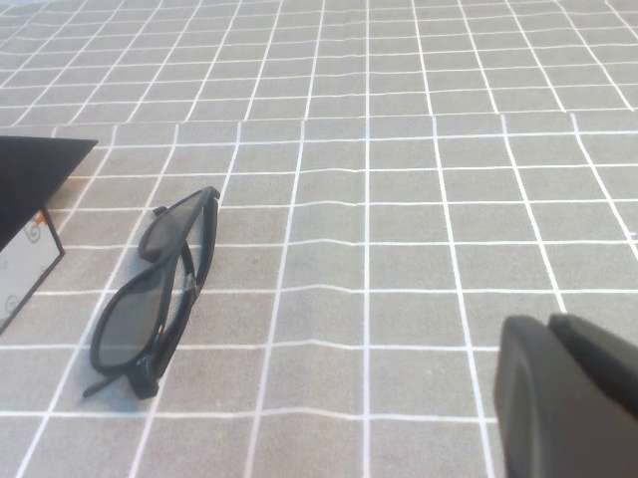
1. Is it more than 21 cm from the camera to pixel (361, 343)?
Yes.
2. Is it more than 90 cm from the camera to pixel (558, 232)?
No.
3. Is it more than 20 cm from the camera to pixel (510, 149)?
Yes.
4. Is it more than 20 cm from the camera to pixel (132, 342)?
Yes.
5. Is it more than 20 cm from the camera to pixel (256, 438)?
Yes.
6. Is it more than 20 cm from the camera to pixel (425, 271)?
Yes.
